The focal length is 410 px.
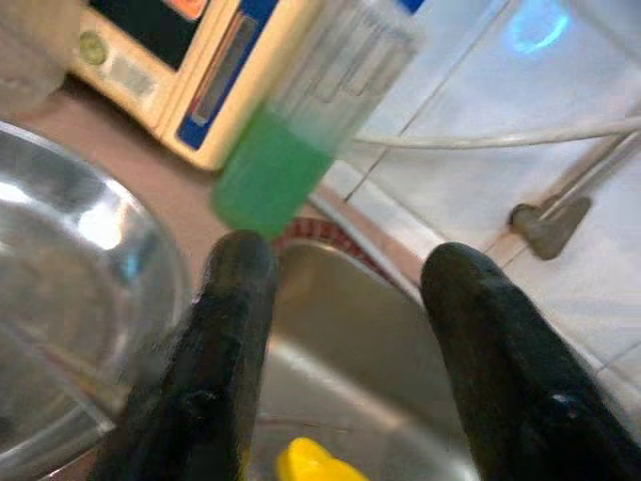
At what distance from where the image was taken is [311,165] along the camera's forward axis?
0.258 metres

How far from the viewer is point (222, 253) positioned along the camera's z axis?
0.314 feet

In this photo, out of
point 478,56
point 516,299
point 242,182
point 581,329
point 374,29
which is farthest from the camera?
point 581,329

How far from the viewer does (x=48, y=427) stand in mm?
125

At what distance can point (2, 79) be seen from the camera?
0.697 ft

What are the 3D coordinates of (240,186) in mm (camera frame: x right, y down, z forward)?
(-54, -36, 267)

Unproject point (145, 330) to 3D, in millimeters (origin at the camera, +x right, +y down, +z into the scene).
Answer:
(-74, 37, 170)

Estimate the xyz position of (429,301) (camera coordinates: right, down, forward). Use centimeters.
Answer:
(2.6, 1.5, 10.0)

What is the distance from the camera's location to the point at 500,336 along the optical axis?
0.068m

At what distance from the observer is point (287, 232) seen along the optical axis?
13.20 inches

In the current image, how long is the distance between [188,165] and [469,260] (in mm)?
255

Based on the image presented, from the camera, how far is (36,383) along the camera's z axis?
0.442ft

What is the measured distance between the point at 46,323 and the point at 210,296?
122 mm

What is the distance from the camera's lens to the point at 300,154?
0.250 m

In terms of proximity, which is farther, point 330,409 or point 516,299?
point 330,409

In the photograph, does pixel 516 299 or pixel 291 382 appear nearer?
pixel 516 299

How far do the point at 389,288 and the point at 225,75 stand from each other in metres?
0.243

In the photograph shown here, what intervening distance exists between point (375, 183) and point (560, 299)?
0.256 metres

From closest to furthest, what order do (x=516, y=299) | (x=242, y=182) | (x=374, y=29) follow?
(x=516, y=299) → (x=374, y=29) → (x=242, y=182)

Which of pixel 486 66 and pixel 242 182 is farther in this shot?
pixel 486 66

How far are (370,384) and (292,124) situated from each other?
12.37 inches

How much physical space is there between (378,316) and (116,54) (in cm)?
30.8

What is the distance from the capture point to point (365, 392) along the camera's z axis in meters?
0.450
